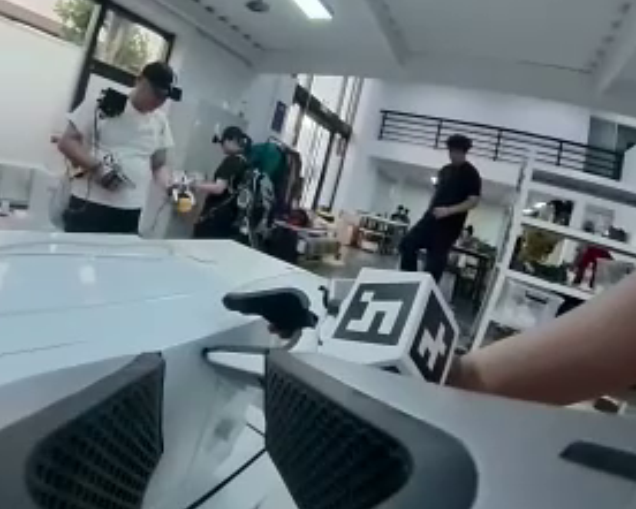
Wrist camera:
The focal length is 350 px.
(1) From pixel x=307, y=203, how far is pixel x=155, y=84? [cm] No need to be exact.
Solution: 325 cm
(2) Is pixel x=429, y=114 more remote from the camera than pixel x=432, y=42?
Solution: yes
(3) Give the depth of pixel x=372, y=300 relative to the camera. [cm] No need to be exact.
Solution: 26 cm
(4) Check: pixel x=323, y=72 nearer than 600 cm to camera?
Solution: yes
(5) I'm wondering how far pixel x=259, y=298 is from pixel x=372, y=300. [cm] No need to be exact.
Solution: 13 cm
